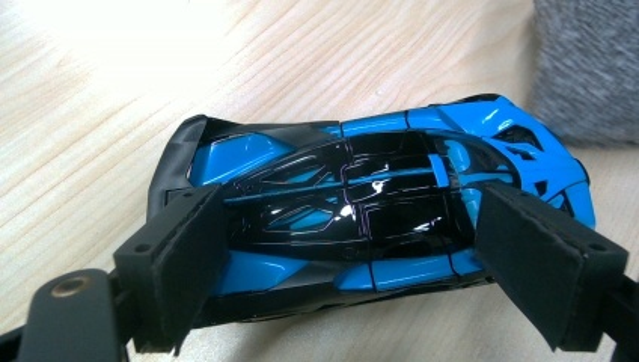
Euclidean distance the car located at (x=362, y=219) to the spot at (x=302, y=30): 130 mm
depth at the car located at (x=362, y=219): 90 mm
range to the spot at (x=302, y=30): 179 mm
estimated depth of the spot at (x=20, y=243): 129 mm
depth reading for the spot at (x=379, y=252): 88 mm
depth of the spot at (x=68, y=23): 185 mm
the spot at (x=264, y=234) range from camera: 90 mm
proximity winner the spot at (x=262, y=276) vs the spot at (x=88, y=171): The spot at (x=262, y=276)
